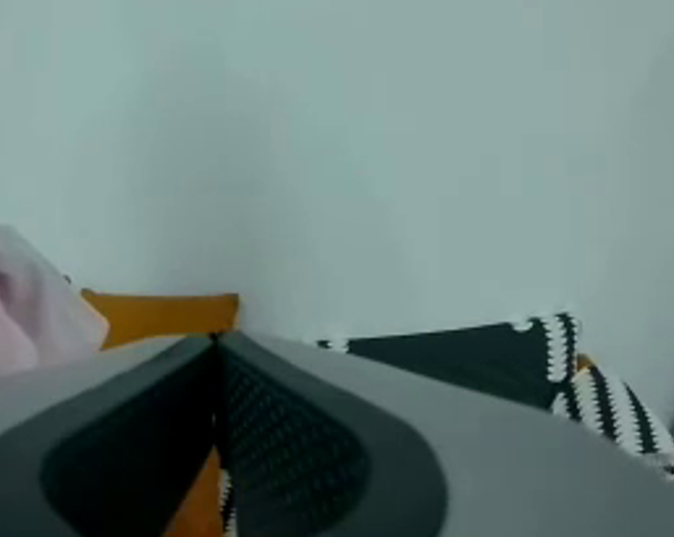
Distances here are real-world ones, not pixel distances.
Prompt: what is distance between pixel (x=56, y=103) and pixel (x=208, y=305)
Use a full sentence.
Response: A straight line from pixel (x=56, y=103) to pixel (x=208, y=305) would be 27.0 inches long.

Prompt: Let me check the distance from pixel (x=323, y=1) to pixel (x=64, y=134). Tell me briefly.
Response: As the crow flies, pixel (x=323, y=1) to pixel (x=64, y=134) is 30.1 inches.

Prompt: Is pixel (x=208, y=305) or is pixel (x=323, y=1) the farther one from the camera? Use a full sentence.
Response: Of pixel (x=208, y=305) and pixel (x=323, y=1), the camera is farther from pixel (x=208, y=305).

Prompt: What's the distance from my viewpoint to pixel (x=420, y=255)? Tell me briefly.
Response: Measured from the camera, pixel (x=420, y=255) is 39.4 inches away.

